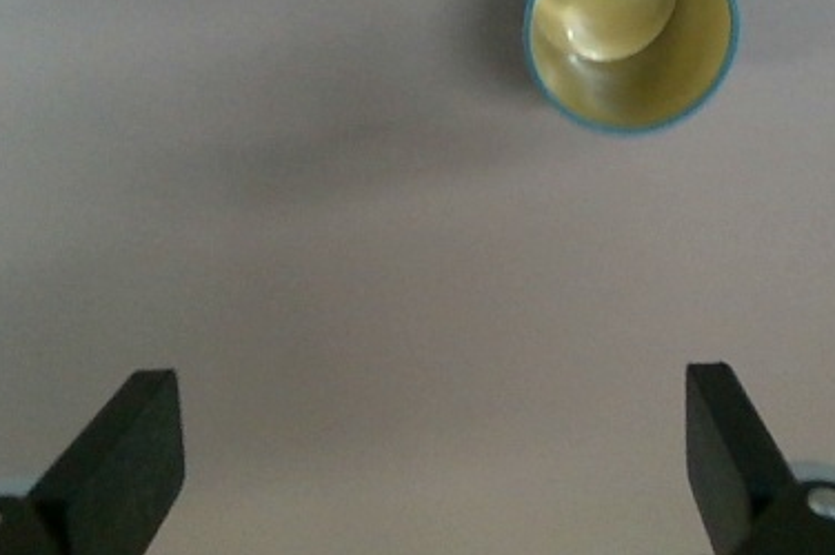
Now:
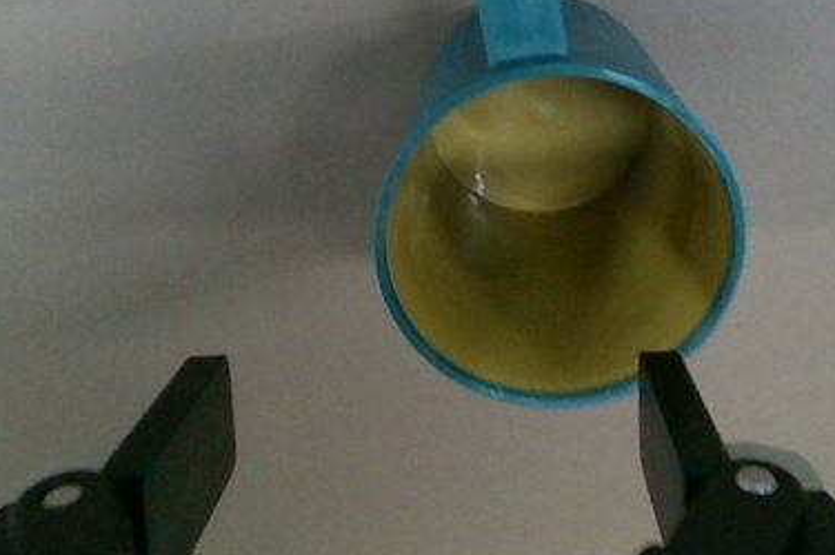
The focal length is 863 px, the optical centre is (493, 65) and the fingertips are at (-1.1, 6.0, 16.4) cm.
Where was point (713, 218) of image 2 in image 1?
[724, 20]
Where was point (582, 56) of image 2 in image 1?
out of view
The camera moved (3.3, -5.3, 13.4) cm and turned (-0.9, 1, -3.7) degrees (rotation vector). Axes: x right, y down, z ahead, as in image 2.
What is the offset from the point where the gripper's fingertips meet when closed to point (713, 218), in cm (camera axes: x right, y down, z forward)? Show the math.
Match in image 1: (724, 20)
Lens distortion: small
Corrected for the turn = (724, 20) rotated by (0.9, -1, 3.7) degrees = (711, 21)
Disparity in y = 21 - 218 = -197 px
Pixels from centre = 21 - 65 = -44 px
Depth = (focal length * move down - pixels from centre * move ahead) / disparity = (863 * (-5.3) - (-44) * 13.4) / (-197) = (-4573.9 - (-589.6)) / (-197) = -3984.3 / (-197) = 20.2 cm
Right of the camera = (x - centre x) * depth / focal length = (713 - 493) * 20.2 / 863 = 5.1 cm
Down from the camera = (y - centre y) * depth / focal length = (218 - 65) * 20.2 / 863 = 3.6 cm
Offset = (right, down, depth) - fingertips = (5.1, 3.6, 20.2) - (-1.1, 6.0, 16.4) = (6.2, -2.4, 3.8) cm
Would the fingertips close on that exact spot? no
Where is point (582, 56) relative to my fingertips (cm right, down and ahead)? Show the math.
Match in image 1: out of view, so can't triangulate
Estimated depth ≈ 19.7 cm
Right of the camera = (x - centre x) * depth / focal length = (582 - 493) * 19.7 / 863 = 2.0 cm
Down from the camera = (y - centre y) * depth / focal length = (56 - 65) * 19.7 / 863 = -0.2 cm
Offset = (right, down, depth) - fingertips = (2.0, -0.2, 19.7) - (-1.1, 6.0, 16.4) = (3.1, -6.2, 3.3) cm
Would the fingertips close on that exact spot? no
